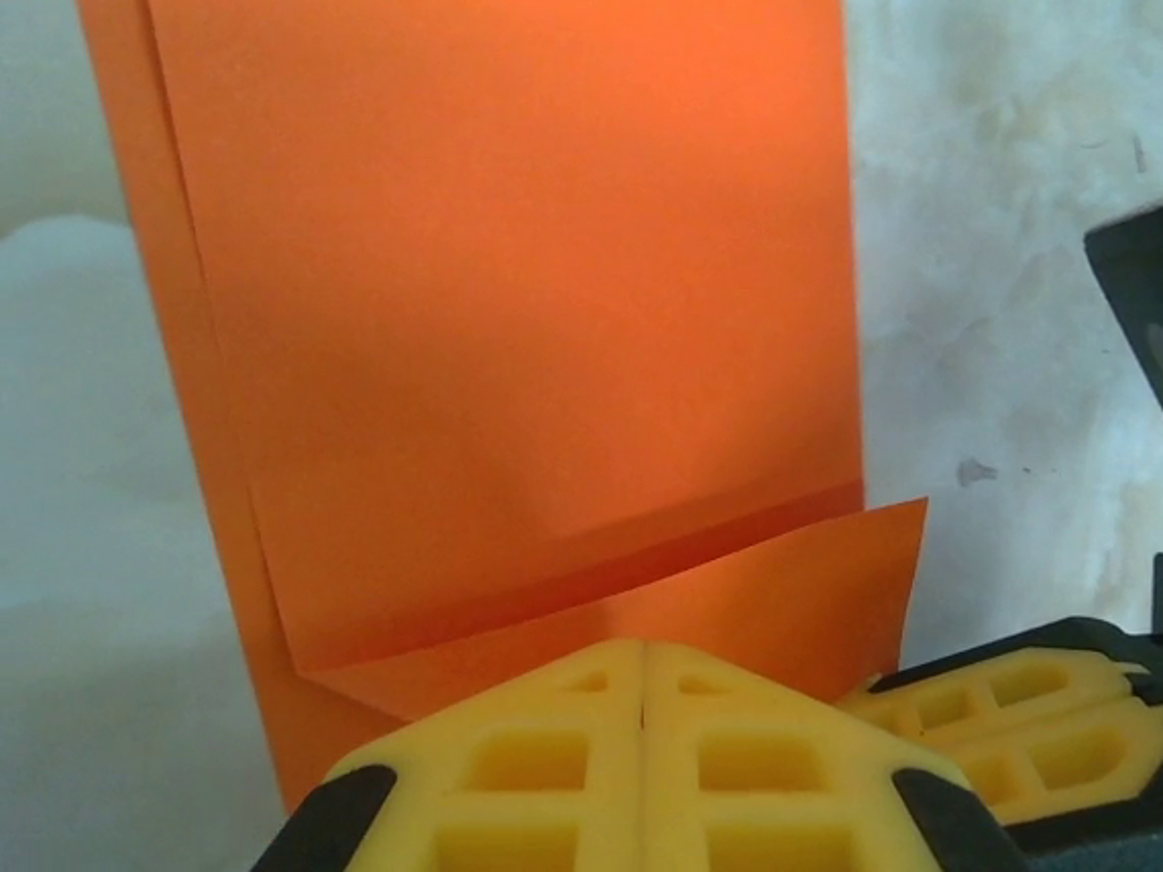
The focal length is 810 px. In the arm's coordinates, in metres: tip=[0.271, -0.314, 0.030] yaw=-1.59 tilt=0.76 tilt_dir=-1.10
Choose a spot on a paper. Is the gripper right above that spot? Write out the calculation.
Paper: at (510, 261)
Going straight down, the gripper lands at: (576, 642)
Error right in the image ≈ -0.008 m
Error up in the image ≈ 0.049 m
Image right, in the arm's axes = (cos(yaw), sin(yaw)) = (cos(-1.59), sin(-1.59)) = (-0.019, -1.000)
Image up, in the arm's axes = (-sin(yaw), cos(yaw)) = (1.000, -0.019)
Move = error right × image right + error up × image up = -0.008 × (-0.019, -1.000) + 0.049 × (1.000, -0.019) = (0.049, 0.007) m
Target = tip + move = (0.271, -0.314) + (0.049, 0.007) = (0.320, -0.307) m
Distance to move = √(0.049² + 0.007²) = 0.049 m
Lined up (within 0.02 m)? 0.049 ≥ 0.02, so no
